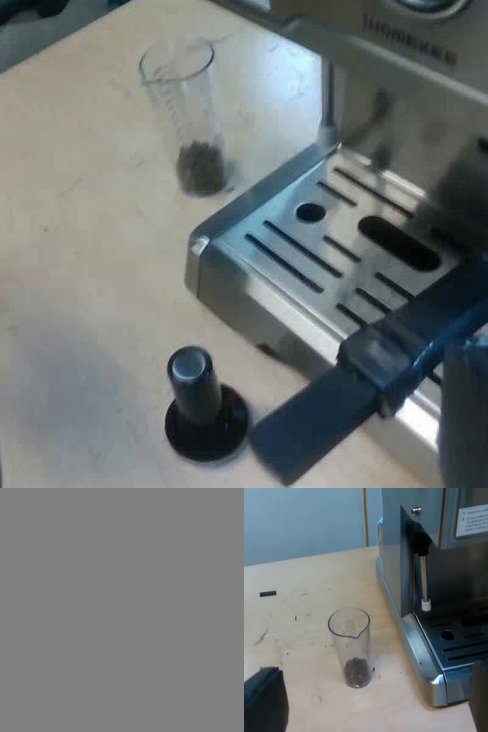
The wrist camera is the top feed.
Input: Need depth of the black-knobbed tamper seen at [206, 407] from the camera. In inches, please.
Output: about 16 in
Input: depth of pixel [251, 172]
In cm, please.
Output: about 59 cm
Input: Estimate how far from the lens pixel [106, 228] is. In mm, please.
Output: about 570 mm
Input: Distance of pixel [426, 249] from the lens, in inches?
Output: about 18 in
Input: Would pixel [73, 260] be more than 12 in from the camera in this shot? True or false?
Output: true
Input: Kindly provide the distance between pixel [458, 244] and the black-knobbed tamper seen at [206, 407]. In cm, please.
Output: about 18 cm
